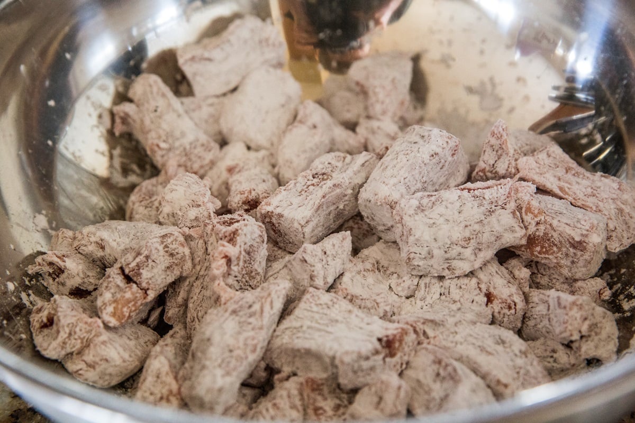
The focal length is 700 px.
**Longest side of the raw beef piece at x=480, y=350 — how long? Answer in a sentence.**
I'd put the raw beef piece at x=480, y=350 at 1.8 inches.

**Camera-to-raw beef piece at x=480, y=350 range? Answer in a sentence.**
It's 7.8 inches away.

